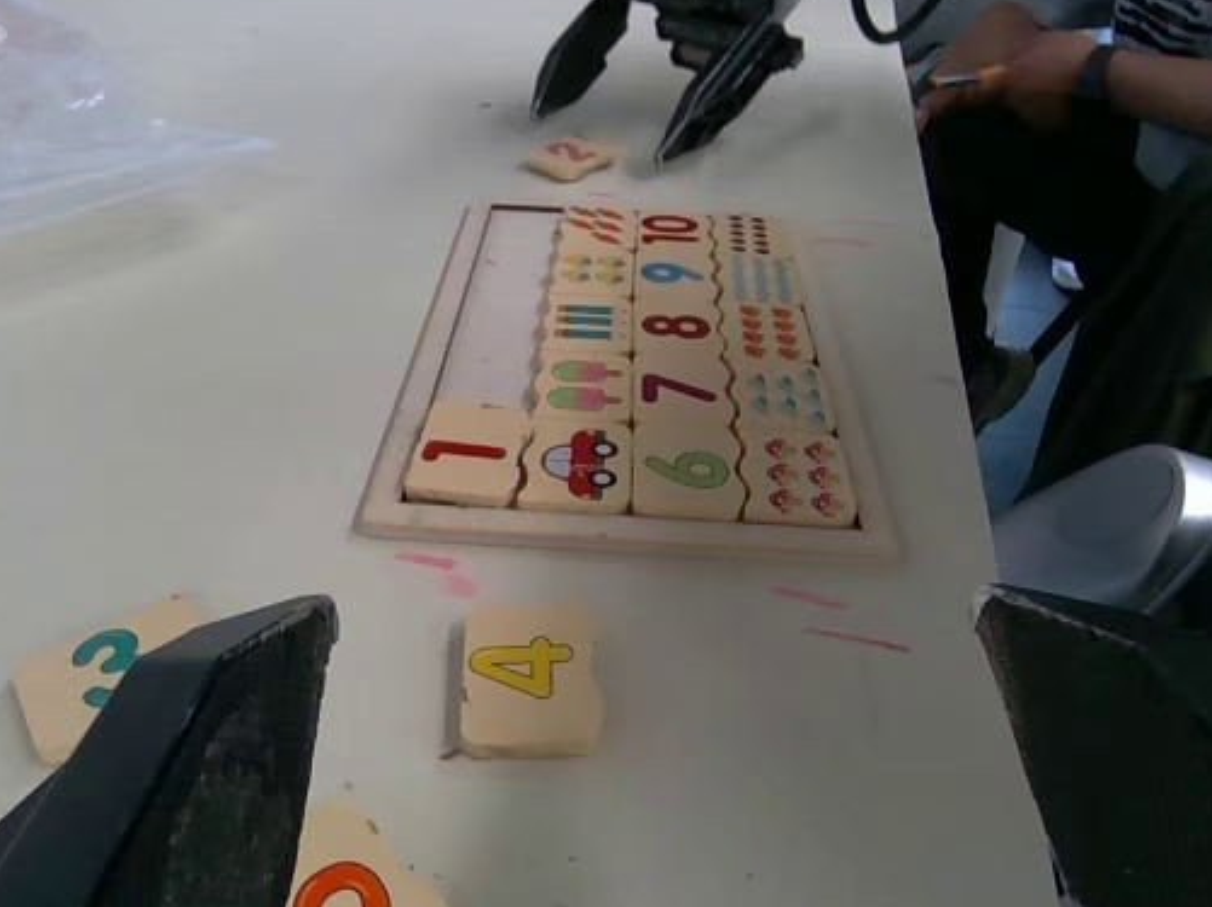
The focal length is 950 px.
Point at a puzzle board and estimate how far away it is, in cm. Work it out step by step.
Pixel: (673, 332)
Edge pixels: (410, 367), (852, 390)
Size in the image = sqrt((852 - 410)^2 + (390 - 367)^2) = 443 px
Physical size ≈ 13.2 cm
Distance from the camera = focal length * physical size / size in the image = 950 * 13.2 / 443 = 28.3 cm
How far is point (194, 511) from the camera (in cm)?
23.5
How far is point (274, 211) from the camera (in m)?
0.37
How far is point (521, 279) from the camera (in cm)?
33.0
